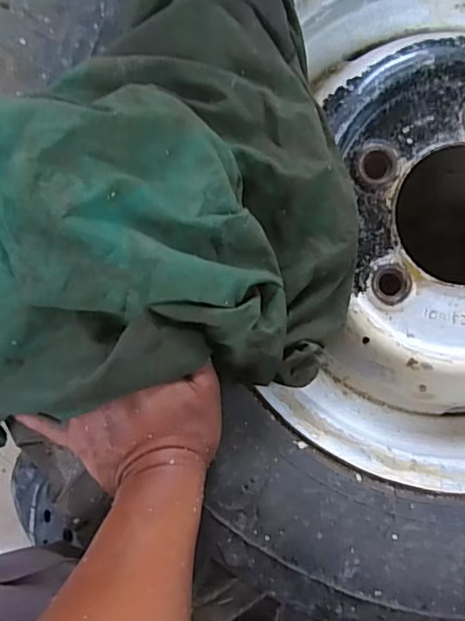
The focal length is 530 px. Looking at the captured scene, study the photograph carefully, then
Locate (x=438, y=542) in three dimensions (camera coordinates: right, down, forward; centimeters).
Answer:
(15.3, 17.2, 38.2)

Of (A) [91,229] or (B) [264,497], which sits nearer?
(A) [91,229]

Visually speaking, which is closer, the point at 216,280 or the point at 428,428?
the point at 216,280

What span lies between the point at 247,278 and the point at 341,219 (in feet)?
0.315

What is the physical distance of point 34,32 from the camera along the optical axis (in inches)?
15.63

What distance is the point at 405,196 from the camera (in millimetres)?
633

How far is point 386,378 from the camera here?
0.430 metres

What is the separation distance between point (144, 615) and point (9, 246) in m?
0.217

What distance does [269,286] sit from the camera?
0.363 m

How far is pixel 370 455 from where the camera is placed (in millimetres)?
414

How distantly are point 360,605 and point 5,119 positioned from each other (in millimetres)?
395

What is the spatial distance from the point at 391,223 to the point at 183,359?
21.5 centimetres

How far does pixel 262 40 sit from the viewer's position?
0.394 meters

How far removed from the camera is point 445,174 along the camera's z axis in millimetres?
608

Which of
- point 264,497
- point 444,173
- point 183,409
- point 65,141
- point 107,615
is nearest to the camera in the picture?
point 107,615

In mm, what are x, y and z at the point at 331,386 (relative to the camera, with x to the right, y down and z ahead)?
(86, 66, 455)

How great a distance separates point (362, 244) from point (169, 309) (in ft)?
0.608

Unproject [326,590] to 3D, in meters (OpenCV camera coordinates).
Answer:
(0.067, 0.200, 0.369)

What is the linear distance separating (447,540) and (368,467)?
7.6cm

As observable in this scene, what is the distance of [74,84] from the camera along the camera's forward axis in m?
0.347

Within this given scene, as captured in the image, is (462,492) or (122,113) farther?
(462,492)

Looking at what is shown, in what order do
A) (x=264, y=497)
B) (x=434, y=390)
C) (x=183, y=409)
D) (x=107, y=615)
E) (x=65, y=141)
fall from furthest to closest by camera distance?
(x=434, y=390)
(x=264, y=497)
(x=183, y=409)
(x=65, y=141)
(x=107, y=615)

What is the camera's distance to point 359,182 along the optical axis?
0.442m
